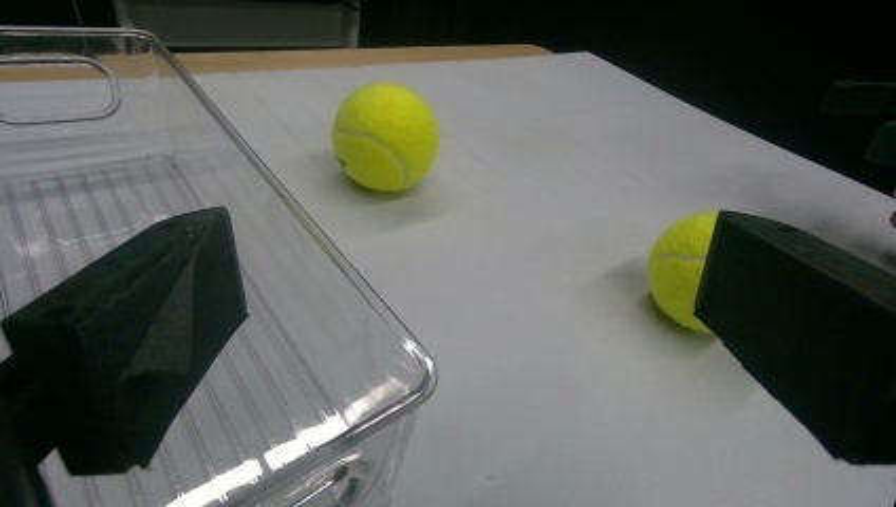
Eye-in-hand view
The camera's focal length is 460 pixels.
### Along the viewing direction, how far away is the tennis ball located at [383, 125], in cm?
roughly 26.4cm

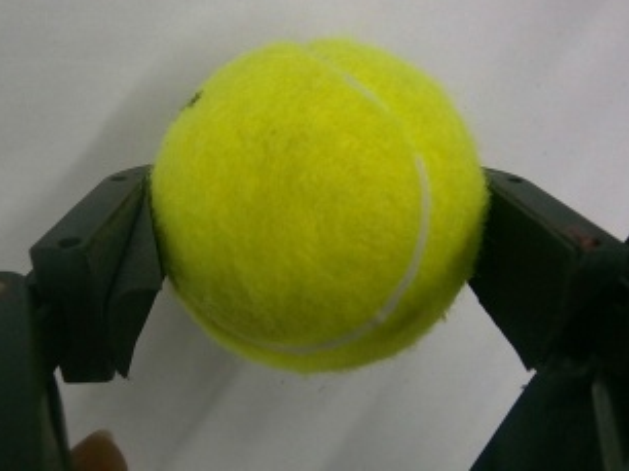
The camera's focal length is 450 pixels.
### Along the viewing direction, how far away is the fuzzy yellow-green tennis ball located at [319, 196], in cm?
roughly 6.0cm

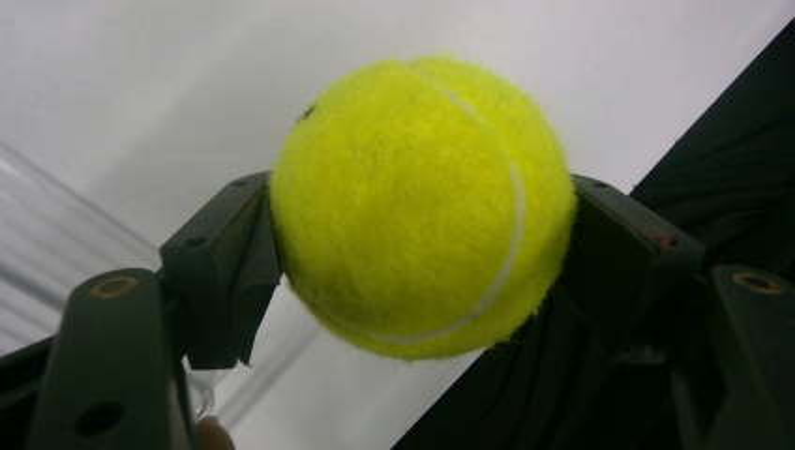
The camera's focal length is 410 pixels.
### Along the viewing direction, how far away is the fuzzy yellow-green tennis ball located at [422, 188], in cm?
roughly 6.0cm

